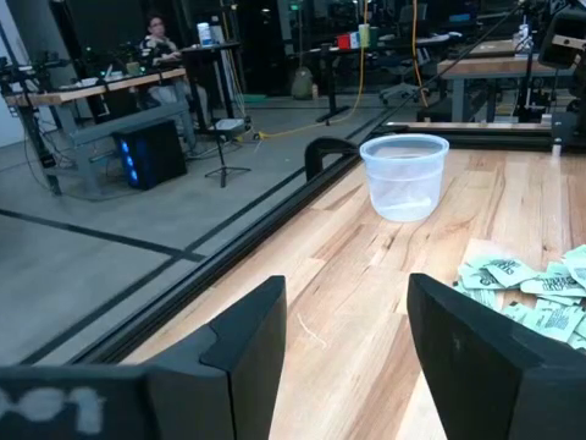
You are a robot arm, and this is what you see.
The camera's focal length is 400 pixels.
(1) Tell me the distance from the camera to the point at (181, 128).
Solution: About 377cm.
(2) Would the point at (512, 81) be more than 390cm from the camera in this shot? (yes/no)
Solution: No.
(3) What's the distance from my viewpoint to the point at (199, 45)?
Solution: About 353cm.
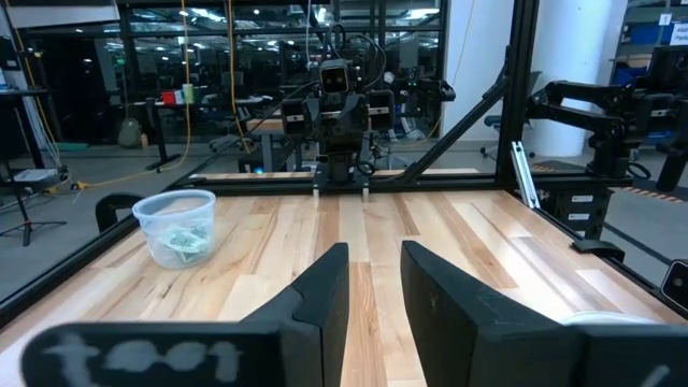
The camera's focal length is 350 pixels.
(4) Tell me the distance from the camera to the point at (667, 240).
Solution: About 234cm.
(5) Would the point at (267, 217) be more than 100cm from the camera in this shot? (yes/no)
Solution: No.
(6) What's the distance from my viewpoint to the point at (119, 142)?
Solution: About 436cm.
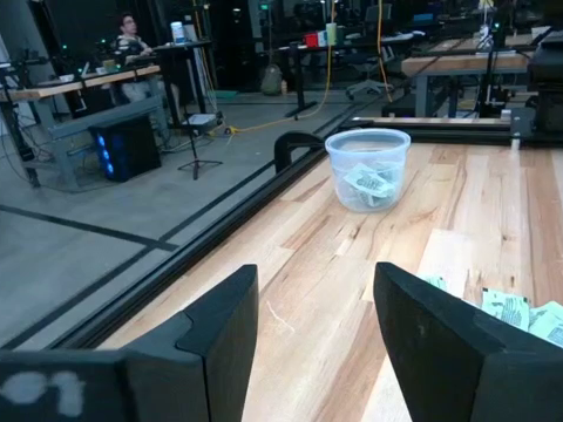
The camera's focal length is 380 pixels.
(7) Tell me the distance from the camera to the point at (516, 242).
Solution: About 39cm.
(8) Would the point at (421, 226) be more than 20cm from the camera in this shot? (yes/no)
Solution: Yes.
(9) What's the distance from my viewpoint to the point at (447, 243)?
Solution: About 40cm.
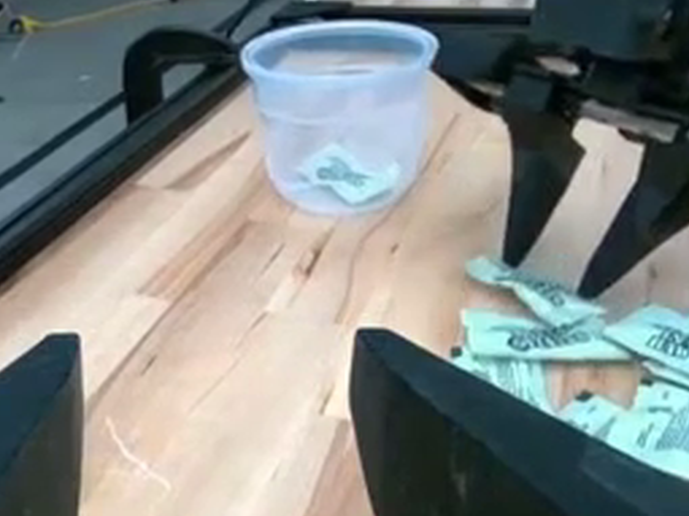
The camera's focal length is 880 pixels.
(10) Tell me the distance from the camera to the point at (574, 355).
Solution: About 38cm.
(11) Would the point at (625, 52) be more than 53cm from the camera in this shot? (yes/no)
Solution: No.
(12) What's the distance from my viewpoint to the point at (293, 274)?
Solution: About 44cm.
